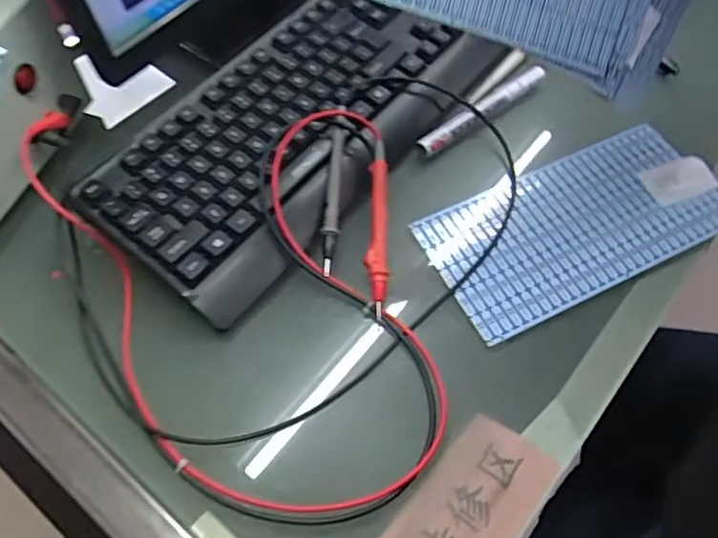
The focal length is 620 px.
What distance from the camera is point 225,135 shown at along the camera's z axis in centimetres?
48.3

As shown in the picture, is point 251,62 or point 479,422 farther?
point 251,62

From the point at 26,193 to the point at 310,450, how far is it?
11.42 inches

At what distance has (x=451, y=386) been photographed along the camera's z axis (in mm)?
421

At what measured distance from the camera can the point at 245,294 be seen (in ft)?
1.453

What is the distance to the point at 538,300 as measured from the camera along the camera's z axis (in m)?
0.448

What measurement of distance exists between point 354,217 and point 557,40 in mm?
194

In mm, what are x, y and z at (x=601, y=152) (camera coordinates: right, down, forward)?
(202, -98, 516)

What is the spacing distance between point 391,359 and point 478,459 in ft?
0.281

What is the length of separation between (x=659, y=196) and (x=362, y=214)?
237 millimetres

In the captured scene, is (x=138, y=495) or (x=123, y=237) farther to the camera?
(x=123, y=237)

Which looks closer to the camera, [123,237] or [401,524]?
[401,524]

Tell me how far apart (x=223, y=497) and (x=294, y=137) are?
27.0 centimetres

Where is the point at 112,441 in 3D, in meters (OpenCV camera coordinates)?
(-0.159, 0.111, 0.398)

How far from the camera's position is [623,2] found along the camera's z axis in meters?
0.386

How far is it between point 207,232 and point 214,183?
42 millimetres

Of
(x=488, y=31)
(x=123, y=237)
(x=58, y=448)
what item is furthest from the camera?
(x=123, y=237)

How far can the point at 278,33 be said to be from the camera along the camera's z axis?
0.530 m

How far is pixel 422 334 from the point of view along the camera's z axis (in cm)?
43.6

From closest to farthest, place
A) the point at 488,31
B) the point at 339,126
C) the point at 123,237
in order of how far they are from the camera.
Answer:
the point at 488,31
the point at 123,237
the point at 339,126

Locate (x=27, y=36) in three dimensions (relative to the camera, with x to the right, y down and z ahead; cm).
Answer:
(-24.1, -16.9, 44.8)

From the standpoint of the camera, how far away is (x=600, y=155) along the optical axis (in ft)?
1.691

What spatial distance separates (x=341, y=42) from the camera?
533 mm
